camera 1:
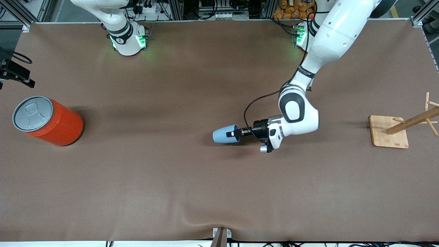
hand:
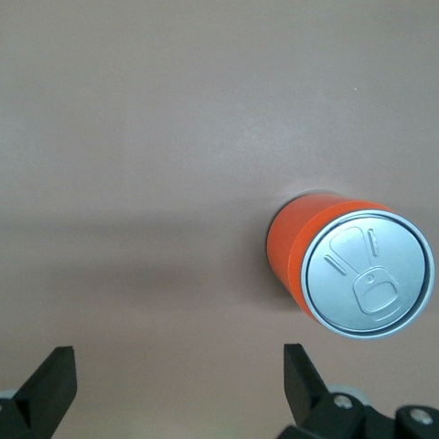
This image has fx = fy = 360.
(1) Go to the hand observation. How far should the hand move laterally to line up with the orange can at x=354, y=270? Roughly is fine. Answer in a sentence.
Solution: My estimate is 8 inches right.
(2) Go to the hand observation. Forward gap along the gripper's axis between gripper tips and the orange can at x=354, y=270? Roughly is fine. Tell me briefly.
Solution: Approx. 11 inches.
